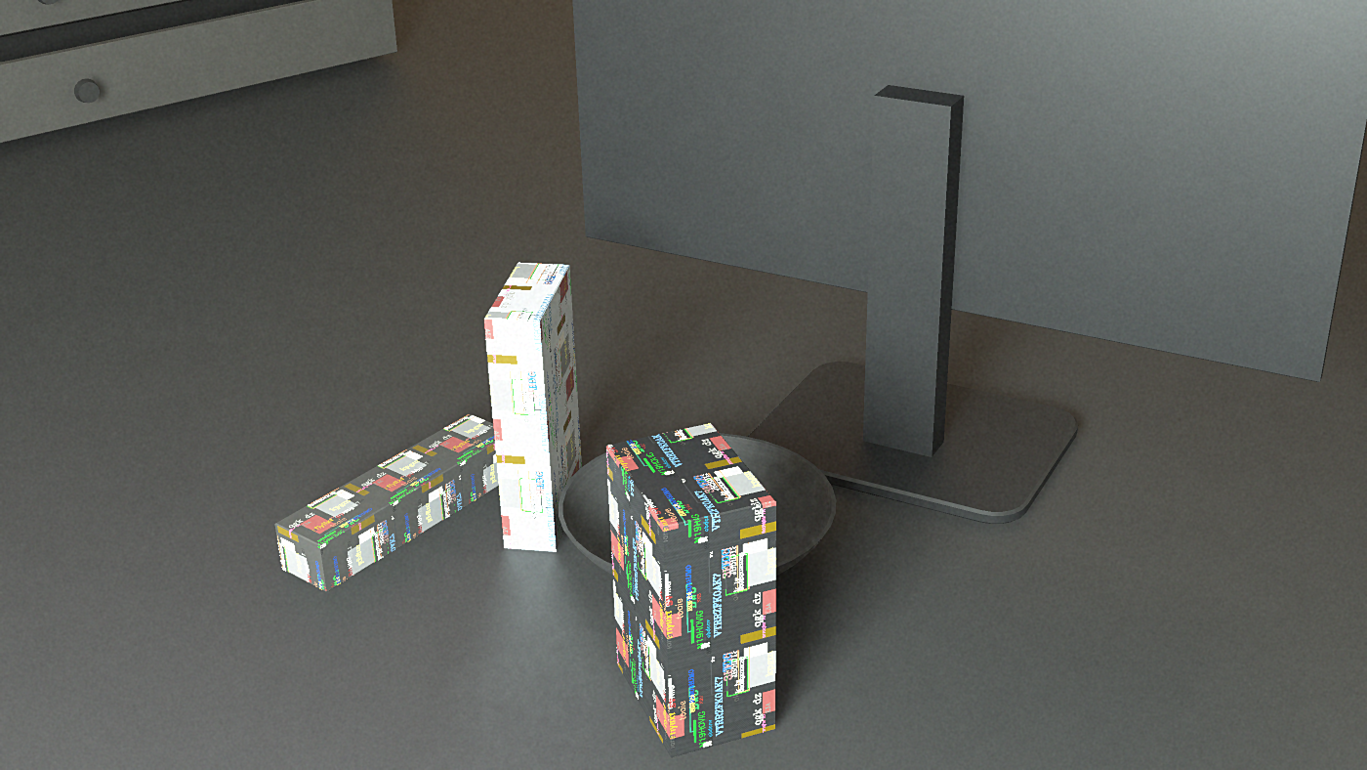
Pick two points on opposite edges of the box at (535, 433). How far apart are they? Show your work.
Real size ≈ 19.8 cm
Endpoints: (525, 262), (542, 550)
Size in pixels = √((542 - 525)² + (550 - 262)²) = 289 px
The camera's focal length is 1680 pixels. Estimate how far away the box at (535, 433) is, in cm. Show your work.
Depth = focal length × real size / size in pixels = 1680 × 19.8 / 289 = 115.1 cm
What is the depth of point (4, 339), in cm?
147.0
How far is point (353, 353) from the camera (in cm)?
143.1
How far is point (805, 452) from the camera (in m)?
1.25
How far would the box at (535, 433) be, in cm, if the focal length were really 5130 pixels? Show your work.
Depth = focal length × real size / size in pixels = 5130 × 19.8 / 289 = 351.5 cm
